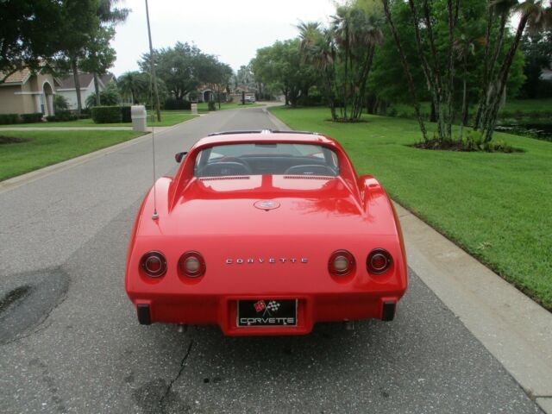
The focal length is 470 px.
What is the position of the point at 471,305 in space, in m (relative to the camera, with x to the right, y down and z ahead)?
(1.52, 0.77, 3.66)

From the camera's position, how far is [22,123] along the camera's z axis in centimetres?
3731

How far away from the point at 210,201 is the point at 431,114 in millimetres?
37057

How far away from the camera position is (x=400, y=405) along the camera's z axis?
2498mm

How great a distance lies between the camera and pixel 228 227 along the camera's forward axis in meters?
2.77

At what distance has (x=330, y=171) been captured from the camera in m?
3.97

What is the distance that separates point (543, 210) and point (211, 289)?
543cm

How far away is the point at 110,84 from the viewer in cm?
5550

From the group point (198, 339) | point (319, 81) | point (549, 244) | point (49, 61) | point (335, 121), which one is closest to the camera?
point (198, 339)

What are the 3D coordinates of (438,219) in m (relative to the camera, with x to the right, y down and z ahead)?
(2.03, 0.16, 5.88)

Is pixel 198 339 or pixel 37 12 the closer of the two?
pixel 198 339

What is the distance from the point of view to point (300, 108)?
221 feet

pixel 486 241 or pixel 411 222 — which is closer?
pixel 486 241

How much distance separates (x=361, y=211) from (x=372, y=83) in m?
35.3

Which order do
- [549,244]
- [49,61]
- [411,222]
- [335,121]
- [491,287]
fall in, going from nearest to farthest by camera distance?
[491,287], [549,244], [411,222], [49,61], [335,121]

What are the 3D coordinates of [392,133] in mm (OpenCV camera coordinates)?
(5336, -3367, 21547)

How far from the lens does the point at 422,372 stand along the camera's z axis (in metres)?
2.81

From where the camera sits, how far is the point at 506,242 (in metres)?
4.90

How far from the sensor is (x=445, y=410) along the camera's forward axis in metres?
2.45

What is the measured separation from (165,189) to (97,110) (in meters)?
32.9

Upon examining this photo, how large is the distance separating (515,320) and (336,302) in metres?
1.60

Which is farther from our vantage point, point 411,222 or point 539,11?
point 539,11

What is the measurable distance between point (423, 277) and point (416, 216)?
2.09 meters
